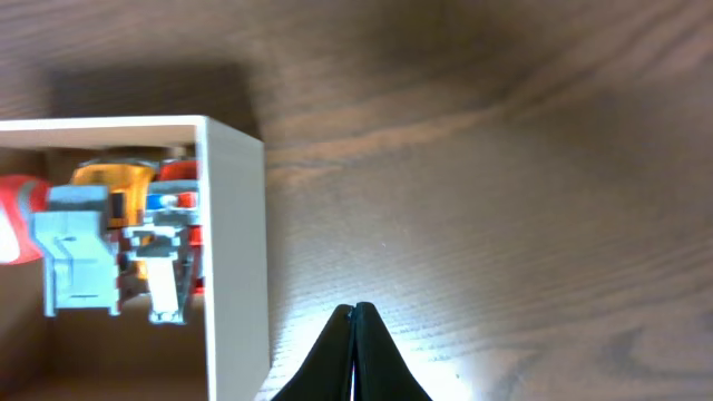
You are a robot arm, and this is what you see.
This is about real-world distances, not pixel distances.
The straight-line distance between pixel (177, 208) and pixel (134, 202) is 0.042 meters.
Measured from the camera, pixel (177, 208) is 0.221 meters away.
Judging by eye, pixel (177, 329) is 0.294 meters from the camera.
